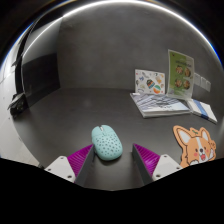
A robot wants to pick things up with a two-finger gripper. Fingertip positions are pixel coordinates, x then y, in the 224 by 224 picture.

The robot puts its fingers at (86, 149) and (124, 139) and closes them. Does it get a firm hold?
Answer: Yes

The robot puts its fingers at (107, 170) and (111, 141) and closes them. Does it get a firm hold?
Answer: No

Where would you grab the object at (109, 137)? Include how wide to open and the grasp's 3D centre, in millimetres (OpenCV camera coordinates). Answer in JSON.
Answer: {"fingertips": [[89, 149], [121, 140]], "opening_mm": 77, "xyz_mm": [-14, 74, 186]}

